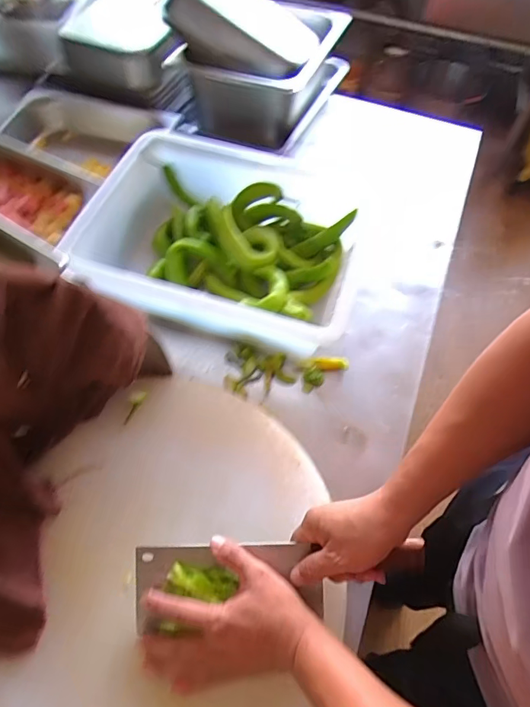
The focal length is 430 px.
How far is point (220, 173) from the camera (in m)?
0.602
